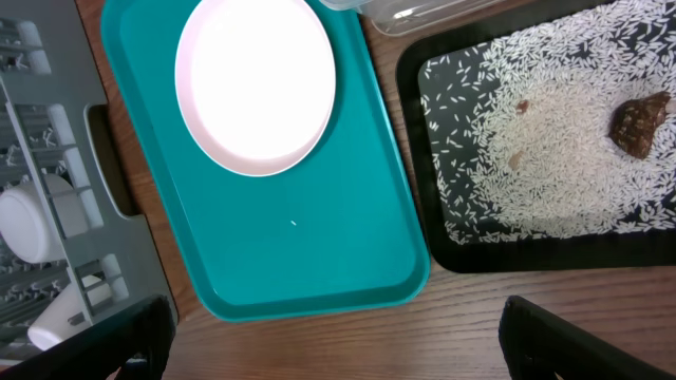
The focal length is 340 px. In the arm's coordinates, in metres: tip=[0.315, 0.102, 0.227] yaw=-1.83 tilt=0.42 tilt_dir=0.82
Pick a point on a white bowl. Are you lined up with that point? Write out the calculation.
White bowl: pixel (255, 56)
Where the gripper would land: (431, 172)
Error right in the image ≈ -0.179 m
Error up in the image ≈ 0.105 m
Image right, in the arm's axes = (cos(yaw), sin(yaw)) = (cos(-1.83), sin(-1.83)) = (-0.256, -0.967)
Image up, in the arm's axes = (-sin(yaw), cos(yaw)) = (0.967, -0.256)
Move = error right * image right + error up * image up = -0.179 * (-0.256, -0.967) + 0.105 * (0.967, -0.256) = (0.147, 0.146) m
Target = tip + move = (0.315, 0.102) + (0.147, 0.146) = (0.462, 0.248) m
Length of the move = sqrt(0.147^2 + 0.146^2) = 0.207 m
Lined up (within 0.02 m)? 0.207 >= 0.02, so no
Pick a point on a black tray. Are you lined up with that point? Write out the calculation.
Black tray: pixel (611, 249)
Where the gripper would land: (431, 172)
Error right in the image ≈ 0.139 m
Error up in the image ≈ -0.048 m
Image right, in the arm's axes = (cos(yaw), sin(yaw)) = (cos(-1.83), sin(-1.83)) = (-0.256, -0.967)
Image up, in the arm's axes = (-sin(yaw), cos(yaw)) = (0.967, -0.256)
Move = error right * image right + error up * image up = 0.139 * (-0.256, -0.967) + (-0.048) * (0.967, -0.256) = (-0.082, -0.122) m
Target = tip + move = (0.315, 0.102) + (-0.082, -0.122) = (0.233, -0.020) m
Length of the move = sqrt((-0.082)^2 + (-0.122)^2) = 0.147 m
Lined up (within 0.02 m)? 0.147 >= 0.02, so no
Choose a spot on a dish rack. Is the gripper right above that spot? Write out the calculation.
Dish rack: pixel (55, 143)
Where the gripper would land: (431, 172)
Error right in the image ≈ -0.412 m
Error up in the image ≈ 0.014 m
Image right, in the arm's axes = (cos(yaw), sin(yaw)) = (cos(-1.83), sin(-1.83)) = (-0.256, -0.967)
Image up, in the arm's axes = (-sin(yaw), cos(yaw)) = (0.967, -0.256)
Move = error right * image right + error up * image up = -0.412 * (-0.256, -0.967) + 0.014 * (0.967, -0.256) = (0.119, 0.395) m
Target = tip + move = (0.315, 0.102) + (0.119, 0.395) = (0.434, 0.497) m
Length of the move = sqrt(0.119^2 + 0.395^2) = 0.413 m
Lined up (within 0.02 m)? 0.413 >= 0.02, so no
